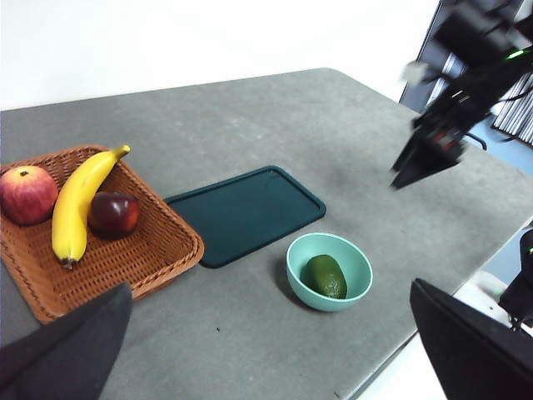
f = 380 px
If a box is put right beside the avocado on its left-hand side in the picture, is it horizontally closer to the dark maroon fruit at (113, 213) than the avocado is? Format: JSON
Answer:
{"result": "yes"}
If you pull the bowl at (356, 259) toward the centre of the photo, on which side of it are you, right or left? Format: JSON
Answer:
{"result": "left"}
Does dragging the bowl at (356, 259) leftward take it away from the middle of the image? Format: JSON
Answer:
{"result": "no"}
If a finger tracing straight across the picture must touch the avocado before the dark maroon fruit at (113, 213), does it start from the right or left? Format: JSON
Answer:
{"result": "right"}
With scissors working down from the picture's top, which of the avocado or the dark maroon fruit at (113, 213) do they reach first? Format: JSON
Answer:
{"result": "the dark maroon fruit"}
